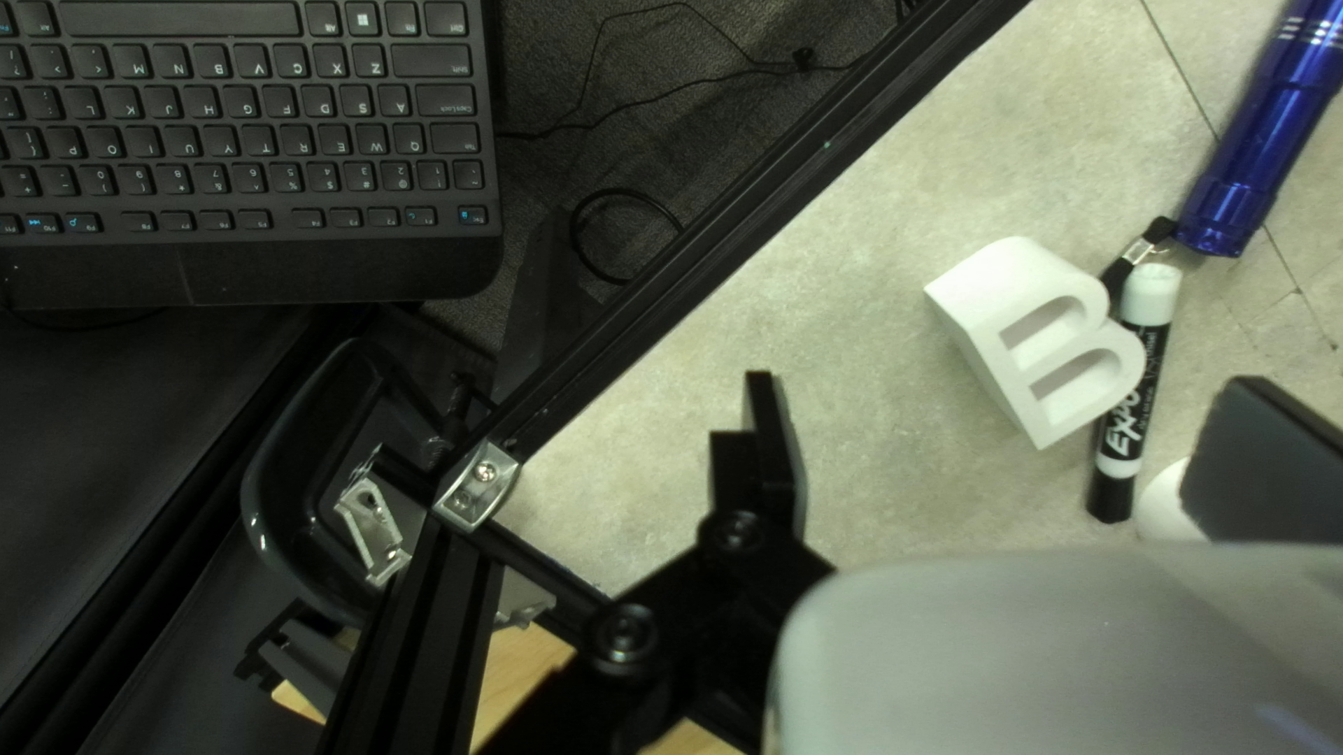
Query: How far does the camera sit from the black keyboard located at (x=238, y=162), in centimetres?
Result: 40.7 centimetres
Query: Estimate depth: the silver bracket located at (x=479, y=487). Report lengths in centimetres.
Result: 31.1 centimetres
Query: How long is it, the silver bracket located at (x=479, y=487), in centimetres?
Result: 3.7 centimetres
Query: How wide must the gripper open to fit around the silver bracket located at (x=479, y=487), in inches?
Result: 0.8 inches
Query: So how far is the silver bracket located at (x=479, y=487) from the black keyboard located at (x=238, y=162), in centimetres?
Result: 24.5 centimetres
